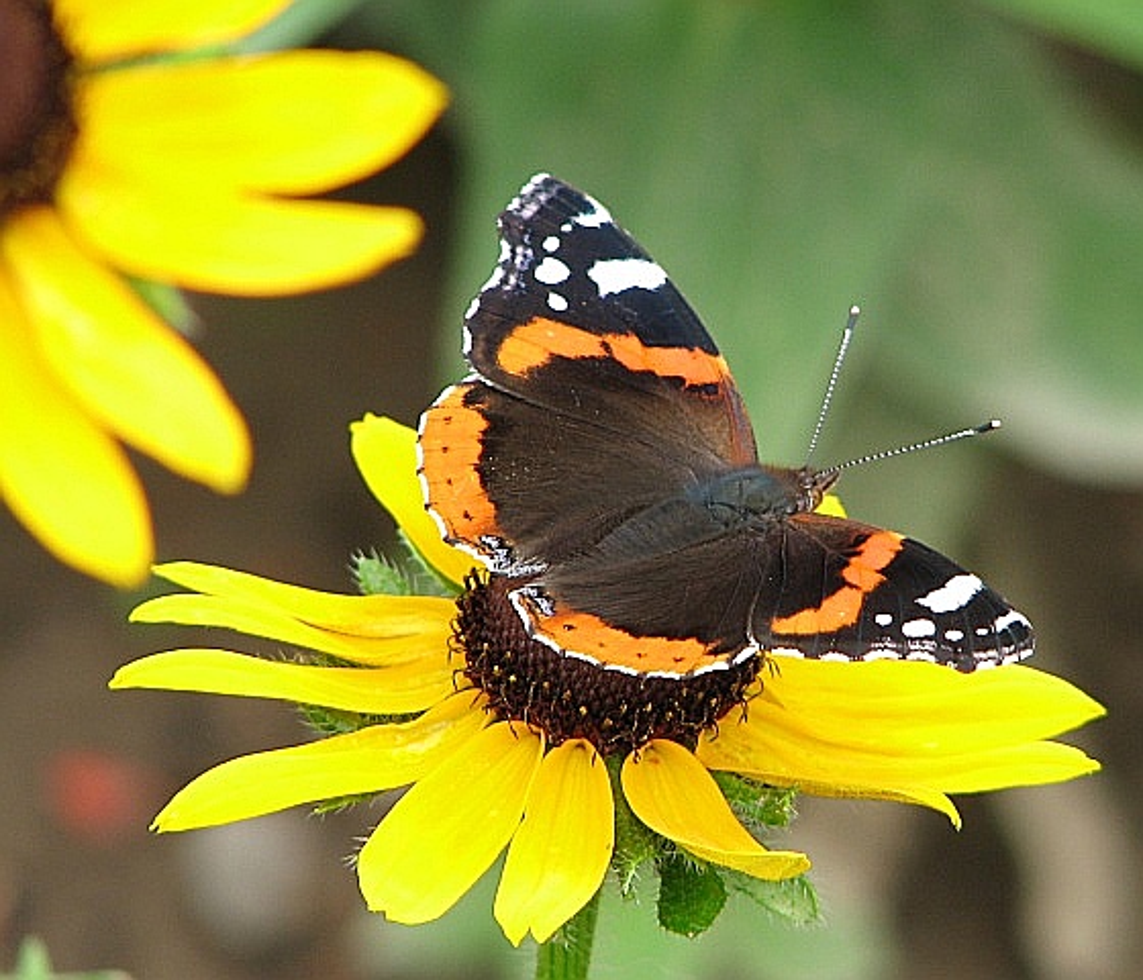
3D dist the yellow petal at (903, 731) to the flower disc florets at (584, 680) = 0.9 inches
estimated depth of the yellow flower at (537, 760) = 8.6 inches
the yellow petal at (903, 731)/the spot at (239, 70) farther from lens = The spot at (239, 70)
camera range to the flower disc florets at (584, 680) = 8.7 inches
